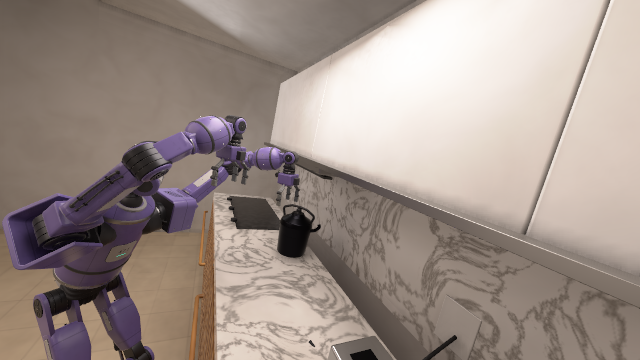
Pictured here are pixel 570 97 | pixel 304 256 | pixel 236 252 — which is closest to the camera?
pixel 570 97

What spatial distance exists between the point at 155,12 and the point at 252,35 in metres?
1.06

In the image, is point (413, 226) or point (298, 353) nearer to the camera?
point (298, 353)

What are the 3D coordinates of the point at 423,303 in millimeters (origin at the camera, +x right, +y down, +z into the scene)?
(454, 541, 1005)

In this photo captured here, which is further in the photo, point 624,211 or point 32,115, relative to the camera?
point 32,115

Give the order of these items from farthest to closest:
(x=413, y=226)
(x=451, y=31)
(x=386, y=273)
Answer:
(x=386, y=273), (x=413, y=226), (x=451, y=31)

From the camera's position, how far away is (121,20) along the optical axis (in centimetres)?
260.3

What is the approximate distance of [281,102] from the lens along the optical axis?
7.792 feet

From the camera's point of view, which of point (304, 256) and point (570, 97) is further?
point (304, 256)

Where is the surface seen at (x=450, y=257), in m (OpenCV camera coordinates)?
(0.526, 0.312, 0.924)

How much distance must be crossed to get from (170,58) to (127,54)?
1.411 ft

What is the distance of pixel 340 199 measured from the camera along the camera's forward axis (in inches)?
67.42

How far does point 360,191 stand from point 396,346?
2.954 feet

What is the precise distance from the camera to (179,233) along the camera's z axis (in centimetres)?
331.3

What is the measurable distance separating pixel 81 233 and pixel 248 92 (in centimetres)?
297.1

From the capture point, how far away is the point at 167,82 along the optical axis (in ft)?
9.52

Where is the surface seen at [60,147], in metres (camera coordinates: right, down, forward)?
(-2.974, -0.373, 2.628)

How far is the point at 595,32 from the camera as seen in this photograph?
0.42m

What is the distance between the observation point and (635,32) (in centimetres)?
38.2

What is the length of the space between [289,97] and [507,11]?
5.839ft

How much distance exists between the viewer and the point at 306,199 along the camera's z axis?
2.27m

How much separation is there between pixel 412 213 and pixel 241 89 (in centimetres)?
303.1

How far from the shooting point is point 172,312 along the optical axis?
1.97 m
